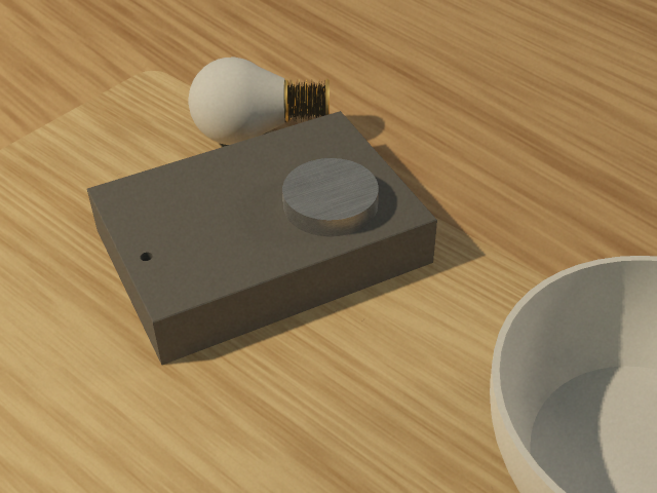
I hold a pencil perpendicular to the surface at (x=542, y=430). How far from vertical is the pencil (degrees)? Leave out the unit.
0
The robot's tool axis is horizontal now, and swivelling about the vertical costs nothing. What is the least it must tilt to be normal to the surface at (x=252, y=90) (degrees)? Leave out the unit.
42
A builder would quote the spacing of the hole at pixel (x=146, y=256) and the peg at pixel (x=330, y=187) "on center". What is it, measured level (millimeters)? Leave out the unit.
95
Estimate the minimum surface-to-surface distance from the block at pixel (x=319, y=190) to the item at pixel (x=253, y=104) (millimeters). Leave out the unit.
7
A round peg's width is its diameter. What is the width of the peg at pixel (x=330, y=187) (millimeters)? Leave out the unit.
48
